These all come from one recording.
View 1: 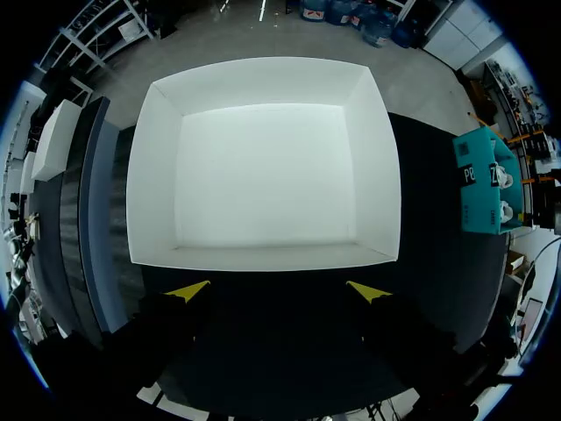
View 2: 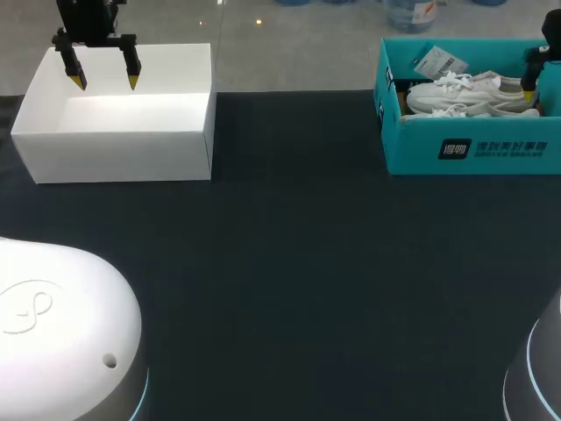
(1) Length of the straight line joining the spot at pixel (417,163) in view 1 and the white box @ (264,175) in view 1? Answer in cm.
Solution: 37.3
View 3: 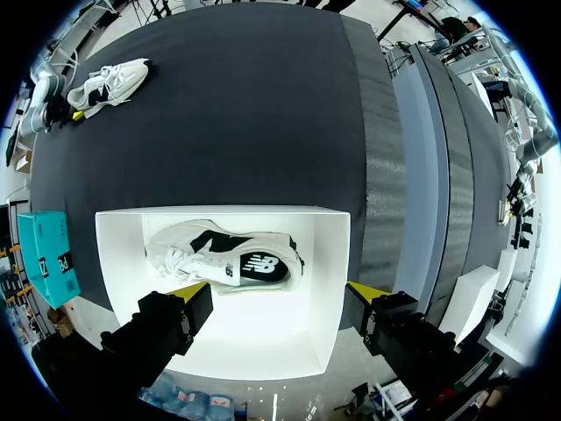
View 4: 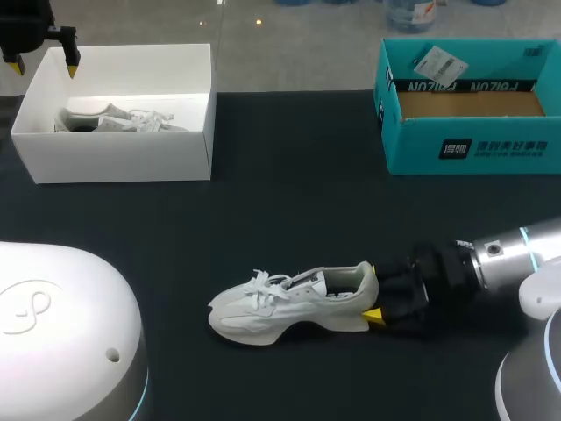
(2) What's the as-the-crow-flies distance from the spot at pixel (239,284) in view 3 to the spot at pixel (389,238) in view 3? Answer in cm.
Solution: 35.2
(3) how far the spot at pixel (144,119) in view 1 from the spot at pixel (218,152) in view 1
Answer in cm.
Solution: 16.8
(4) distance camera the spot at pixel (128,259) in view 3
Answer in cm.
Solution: 26.2
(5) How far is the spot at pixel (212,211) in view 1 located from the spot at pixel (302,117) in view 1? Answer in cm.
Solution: 26.5
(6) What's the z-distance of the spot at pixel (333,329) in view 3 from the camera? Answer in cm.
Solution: 24.3
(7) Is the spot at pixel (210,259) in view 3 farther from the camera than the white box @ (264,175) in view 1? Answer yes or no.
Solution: no
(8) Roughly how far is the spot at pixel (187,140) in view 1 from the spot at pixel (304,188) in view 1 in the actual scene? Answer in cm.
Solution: 27.2
